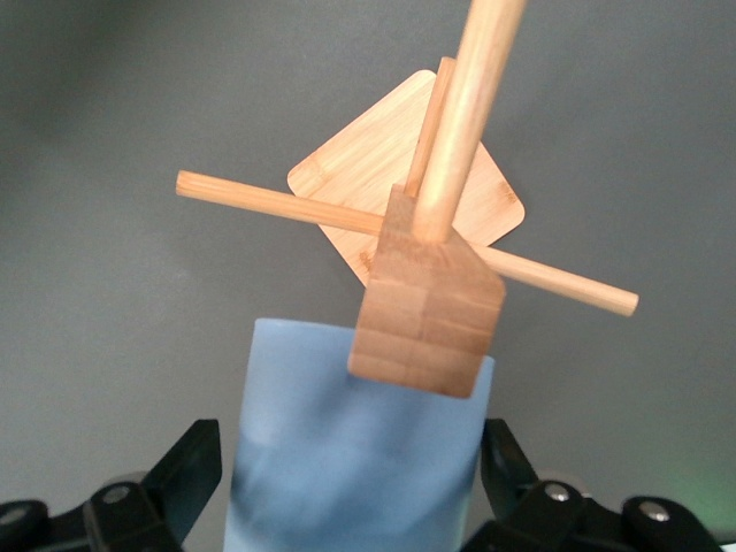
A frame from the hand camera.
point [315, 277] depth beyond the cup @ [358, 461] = 32 centimeters.
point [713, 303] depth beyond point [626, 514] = 33 centimeters.
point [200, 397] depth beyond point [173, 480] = 36 centimeters.
